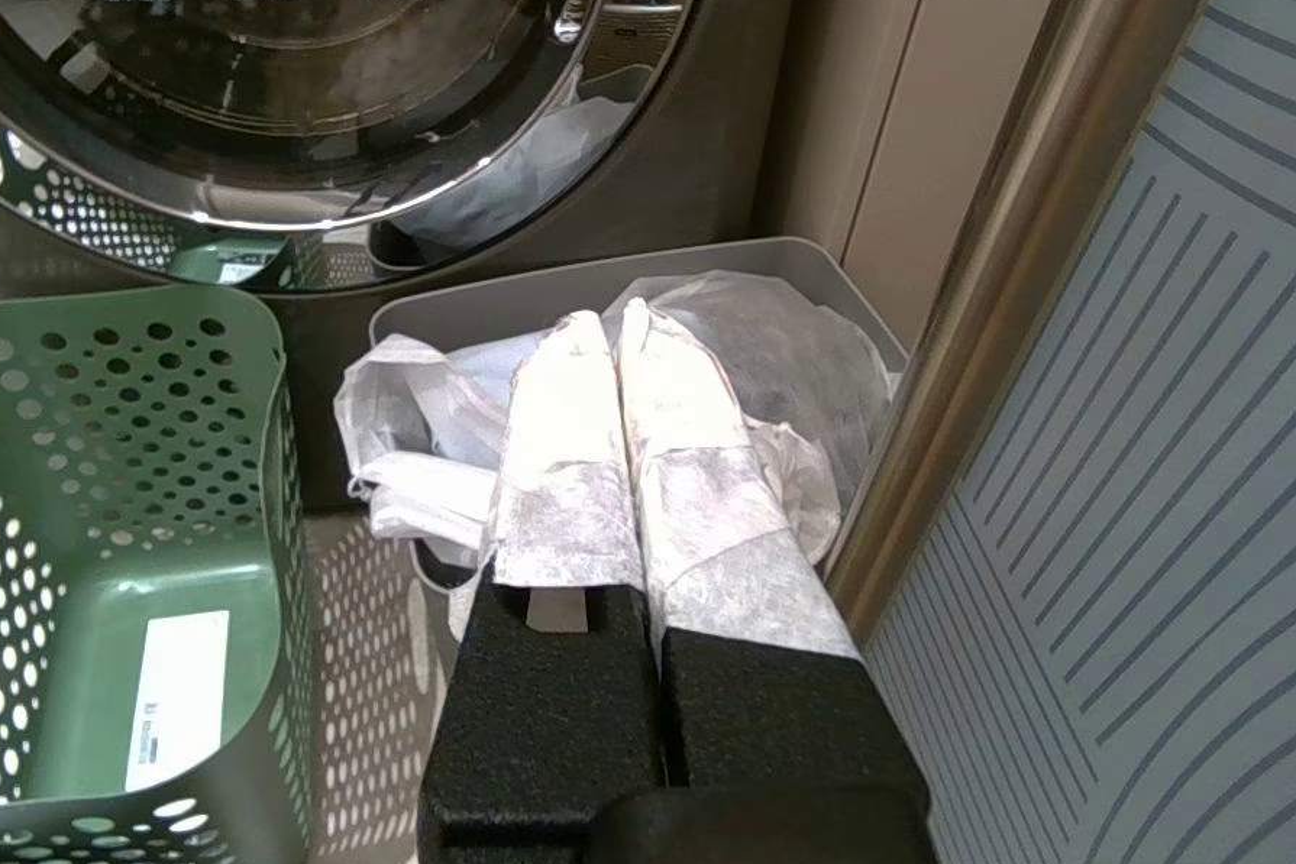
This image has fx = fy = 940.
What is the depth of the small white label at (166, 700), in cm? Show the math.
Actual span: about 7.4 cm
Edges: (136, 698), (222, 704)
Span in pixels = sqrt((222 - 136)^2 + (704 - 698)^2) = 86 px
Distance = focal length * actual span / span in pixels = 940 * 7.4 / 86 = 80.9 cm
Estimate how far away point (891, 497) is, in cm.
41.3
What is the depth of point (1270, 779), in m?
0.255
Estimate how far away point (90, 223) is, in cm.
63.6
